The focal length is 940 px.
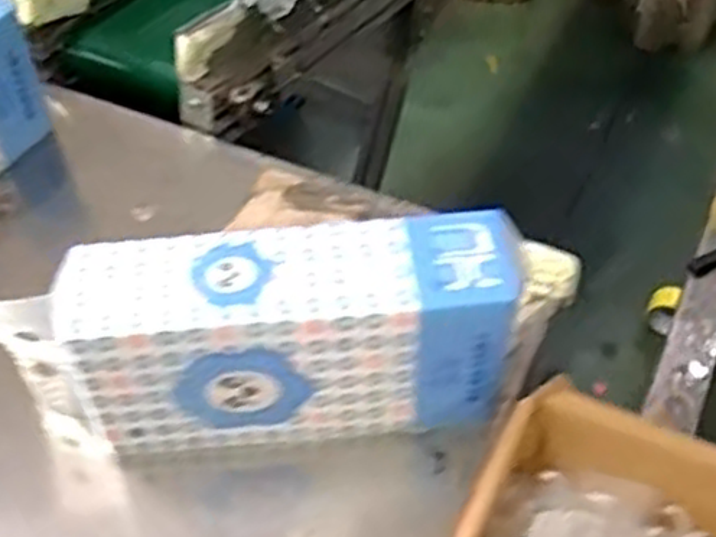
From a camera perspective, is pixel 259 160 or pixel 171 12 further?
pixel 171 12

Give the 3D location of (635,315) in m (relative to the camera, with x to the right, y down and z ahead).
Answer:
(0.636, 0.107, 2.184)

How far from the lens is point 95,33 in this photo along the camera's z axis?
117.7 cm

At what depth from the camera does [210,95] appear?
1033 mm

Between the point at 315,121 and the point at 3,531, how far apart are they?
1909 mm

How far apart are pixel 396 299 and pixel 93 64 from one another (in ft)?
2.284

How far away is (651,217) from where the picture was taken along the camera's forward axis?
2557 millimetres

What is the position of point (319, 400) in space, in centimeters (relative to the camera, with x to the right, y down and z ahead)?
(-3.0, 10.2, 73.0)

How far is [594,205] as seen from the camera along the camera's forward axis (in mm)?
2489

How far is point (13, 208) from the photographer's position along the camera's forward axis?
1.000 m

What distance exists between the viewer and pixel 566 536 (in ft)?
2.246

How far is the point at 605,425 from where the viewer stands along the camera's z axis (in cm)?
69.5

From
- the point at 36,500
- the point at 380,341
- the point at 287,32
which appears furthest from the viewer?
the point at 287,32

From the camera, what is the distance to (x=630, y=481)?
2.415 feet

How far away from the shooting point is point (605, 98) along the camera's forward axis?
105.70 inches

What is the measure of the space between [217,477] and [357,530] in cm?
14.9

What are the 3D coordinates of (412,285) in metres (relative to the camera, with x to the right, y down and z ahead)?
(0.038, 0.012, 0.668)

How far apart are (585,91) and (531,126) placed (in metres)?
0.181

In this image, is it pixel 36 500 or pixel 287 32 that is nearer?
pixel 36 500

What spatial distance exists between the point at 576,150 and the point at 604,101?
0.532 ft

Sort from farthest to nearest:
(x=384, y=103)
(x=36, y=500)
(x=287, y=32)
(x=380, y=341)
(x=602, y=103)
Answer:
(x=602, y=103) > (x=384, y=103) > (x=287, y=32) > (x=36, y=500) > (x=380, y=341)

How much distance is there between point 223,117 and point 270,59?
3.68 inches

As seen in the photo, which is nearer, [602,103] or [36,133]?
[36,133]
